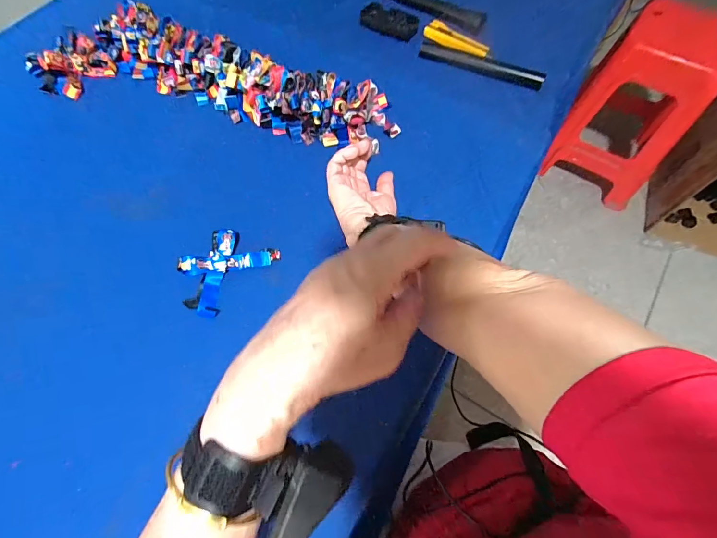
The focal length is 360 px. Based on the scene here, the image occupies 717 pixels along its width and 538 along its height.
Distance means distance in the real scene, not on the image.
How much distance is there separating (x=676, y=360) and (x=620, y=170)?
4.961 ft

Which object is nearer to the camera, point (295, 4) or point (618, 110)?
point (295, 4)

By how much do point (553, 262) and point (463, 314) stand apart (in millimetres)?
1132

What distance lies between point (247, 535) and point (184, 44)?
74.1 cm

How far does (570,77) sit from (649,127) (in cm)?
107.9

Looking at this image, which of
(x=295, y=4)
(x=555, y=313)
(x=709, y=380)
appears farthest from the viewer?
(x=295, y=4)

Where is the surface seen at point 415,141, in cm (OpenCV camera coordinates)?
(9.0, -20.3, 60.0)

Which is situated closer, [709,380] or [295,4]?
[709,380]

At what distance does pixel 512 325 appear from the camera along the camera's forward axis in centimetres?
22.2

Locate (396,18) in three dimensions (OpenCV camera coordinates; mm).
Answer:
(72, -482, 733)

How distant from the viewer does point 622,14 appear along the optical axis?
1347mm

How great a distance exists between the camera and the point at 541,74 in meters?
0.65

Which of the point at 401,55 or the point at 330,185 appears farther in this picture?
the point at 401,55

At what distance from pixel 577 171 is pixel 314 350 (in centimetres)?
162.0

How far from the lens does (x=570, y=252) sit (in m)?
1.33

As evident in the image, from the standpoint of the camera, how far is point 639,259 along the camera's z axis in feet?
4.28

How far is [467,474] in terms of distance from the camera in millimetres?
420

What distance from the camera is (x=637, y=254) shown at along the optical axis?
131.1 centimetres

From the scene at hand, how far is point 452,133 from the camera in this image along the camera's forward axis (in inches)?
23.64

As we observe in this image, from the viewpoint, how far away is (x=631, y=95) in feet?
4.80

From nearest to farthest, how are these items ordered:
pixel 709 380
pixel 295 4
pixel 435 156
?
pixel 709 380
pixel 435 156
pixel 295 4

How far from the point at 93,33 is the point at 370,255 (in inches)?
30.46

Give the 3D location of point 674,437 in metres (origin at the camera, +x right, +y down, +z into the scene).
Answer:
(0.127, 0.068, 0.148)
